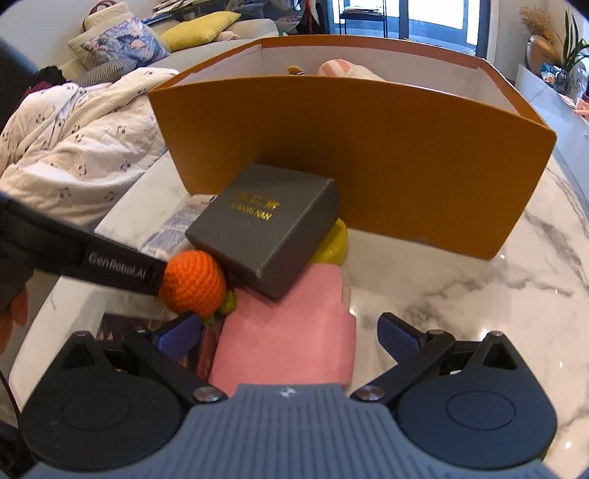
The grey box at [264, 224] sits 14.9 cm from the camera.
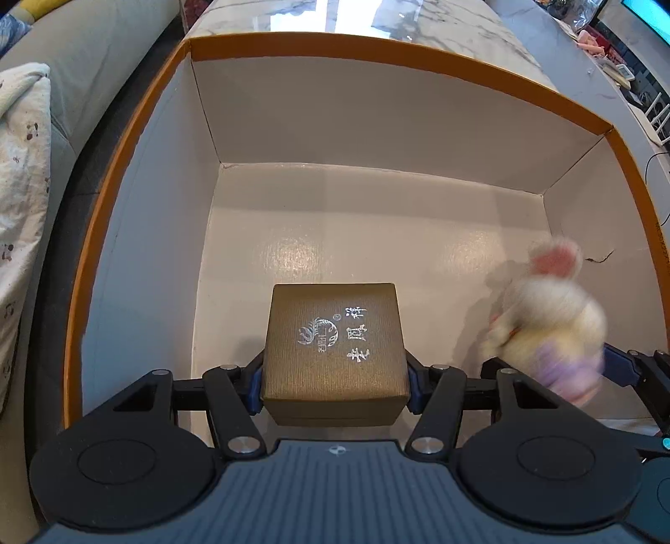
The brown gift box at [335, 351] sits 10.8 cm from the camera.
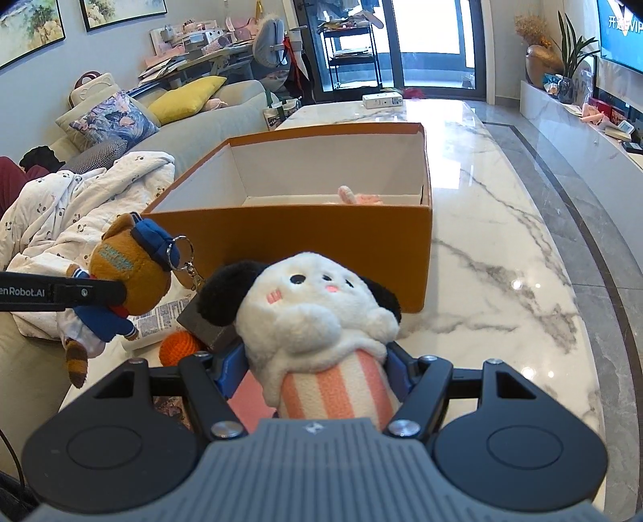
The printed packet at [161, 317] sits 31.3 cm from the camera.
